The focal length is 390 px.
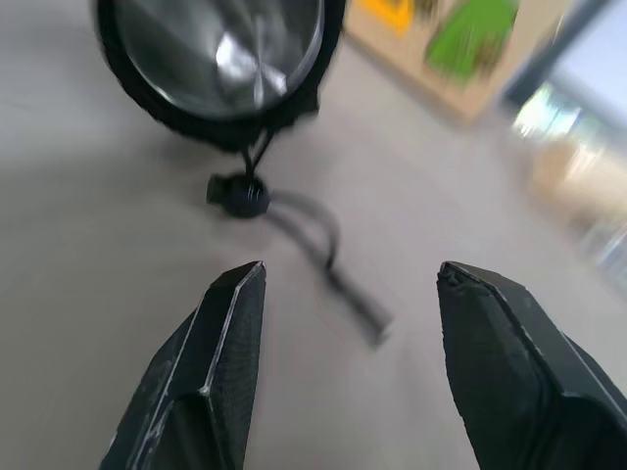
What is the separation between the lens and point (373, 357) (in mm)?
112

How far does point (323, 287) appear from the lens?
13.4 cm

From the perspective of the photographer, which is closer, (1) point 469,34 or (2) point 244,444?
(2) point 244,444

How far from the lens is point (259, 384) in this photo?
0.08m

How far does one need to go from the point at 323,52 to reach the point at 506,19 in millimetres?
259

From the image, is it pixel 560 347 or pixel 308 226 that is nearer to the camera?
pixel 560 347

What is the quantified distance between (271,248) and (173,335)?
7.2 cm

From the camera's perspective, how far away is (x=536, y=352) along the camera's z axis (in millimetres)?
61

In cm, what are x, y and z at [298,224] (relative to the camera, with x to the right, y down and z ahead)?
(-0.4, -0.4, 15.1)

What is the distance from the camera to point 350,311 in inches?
5.08

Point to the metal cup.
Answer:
(229, 48)

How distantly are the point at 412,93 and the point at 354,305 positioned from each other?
0.29 meters

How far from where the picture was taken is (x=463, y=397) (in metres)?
0.08

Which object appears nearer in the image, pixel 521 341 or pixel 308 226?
pixel 521 341

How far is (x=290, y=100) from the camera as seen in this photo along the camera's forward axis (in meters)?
0.13

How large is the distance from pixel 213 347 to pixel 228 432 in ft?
0.05

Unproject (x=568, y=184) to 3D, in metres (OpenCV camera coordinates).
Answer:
(0.211, -0.041, 0.310)

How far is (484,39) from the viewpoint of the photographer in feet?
1.02
